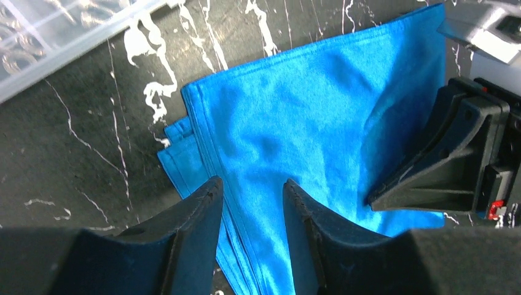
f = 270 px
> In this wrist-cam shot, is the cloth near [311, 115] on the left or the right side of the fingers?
right
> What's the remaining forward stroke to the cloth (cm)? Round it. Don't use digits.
six centimetres
